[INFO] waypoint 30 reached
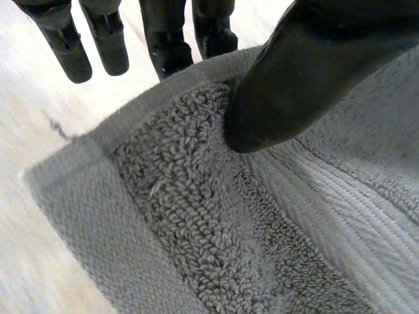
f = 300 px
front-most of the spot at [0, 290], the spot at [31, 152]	spot at [0, 290]
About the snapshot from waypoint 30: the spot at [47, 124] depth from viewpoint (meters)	0.557
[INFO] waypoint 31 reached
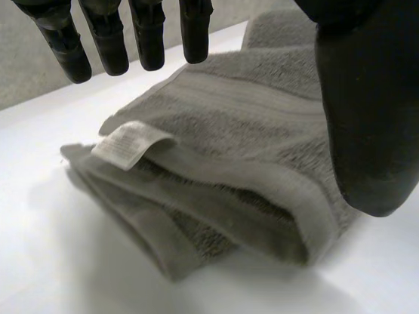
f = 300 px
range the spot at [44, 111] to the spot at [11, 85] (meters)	0.148
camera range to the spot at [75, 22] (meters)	0.619
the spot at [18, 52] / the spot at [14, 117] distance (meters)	0.154
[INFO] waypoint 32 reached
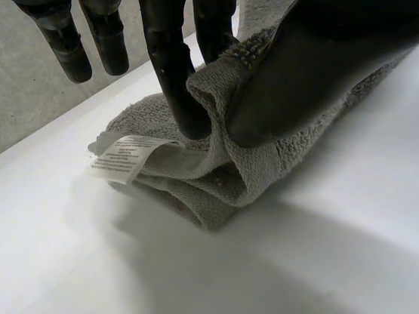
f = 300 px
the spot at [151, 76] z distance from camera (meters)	0.590
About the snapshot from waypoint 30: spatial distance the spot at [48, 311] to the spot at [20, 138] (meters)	0.309
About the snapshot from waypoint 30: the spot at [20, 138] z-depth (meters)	0.544
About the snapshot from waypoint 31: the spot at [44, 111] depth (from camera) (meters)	0.508
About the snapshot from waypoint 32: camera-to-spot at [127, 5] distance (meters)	0.687
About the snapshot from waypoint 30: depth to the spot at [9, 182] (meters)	0.520
